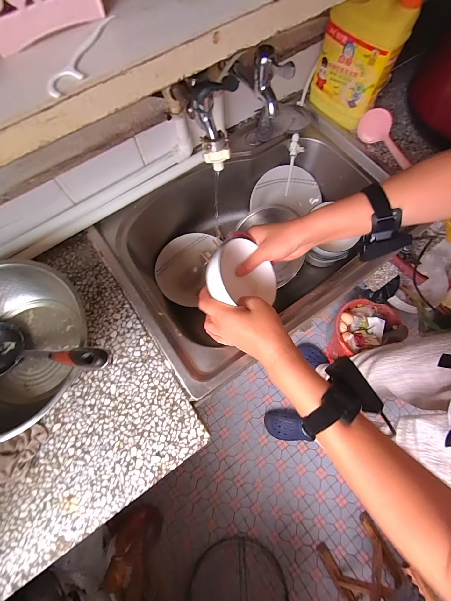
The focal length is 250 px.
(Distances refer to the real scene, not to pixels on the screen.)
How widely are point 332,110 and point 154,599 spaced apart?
1594 millimetres

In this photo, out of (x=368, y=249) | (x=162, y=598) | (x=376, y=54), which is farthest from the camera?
(x=162, y=598)

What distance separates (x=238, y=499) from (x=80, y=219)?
3.781ft

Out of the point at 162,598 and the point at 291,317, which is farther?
the point at 162,598

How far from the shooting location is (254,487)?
1.03 m

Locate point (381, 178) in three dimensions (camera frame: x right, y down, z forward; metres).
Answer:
(0.323, -0.254, 0.523)

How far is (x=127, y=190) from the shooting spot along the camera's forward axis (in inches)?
19.47

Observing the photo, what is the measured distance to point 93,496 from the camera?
0.37m

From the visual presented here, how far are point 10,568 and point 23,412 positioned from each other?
19.6 centimetres

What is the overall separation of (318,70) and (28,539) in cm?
93.4

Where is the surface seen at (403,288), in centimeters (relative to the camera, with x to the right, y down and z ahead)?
(76.0, -5.1, 107.7)

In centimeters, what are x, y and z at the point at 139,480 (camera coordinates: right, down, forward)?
(-12.6, 26.6, 37.2)

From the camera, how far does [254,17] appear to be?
0.554ft

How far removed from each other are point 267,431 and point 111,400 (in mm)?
880

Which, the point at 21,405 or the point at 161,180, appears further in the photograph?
the point at 161,180

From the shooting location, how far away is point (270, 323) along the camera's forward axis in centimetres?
32.2

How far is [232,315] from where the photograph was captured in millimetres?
338

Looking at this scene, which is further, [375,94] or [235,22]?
[375,94]

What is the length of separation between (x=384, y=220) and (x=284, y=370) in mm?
245

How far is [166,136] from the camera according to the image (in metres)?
0.47

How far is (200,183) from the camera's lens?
57.4cm

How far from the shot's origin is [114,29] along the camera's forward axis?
163 mm

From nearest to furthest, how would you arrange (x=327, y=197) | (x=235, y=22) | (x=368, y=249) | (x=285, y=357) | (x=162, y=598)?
(x=235, y=22), (x=285, y=357), (x=368, y=249), (x=327, y=197), (x=162, y=598)
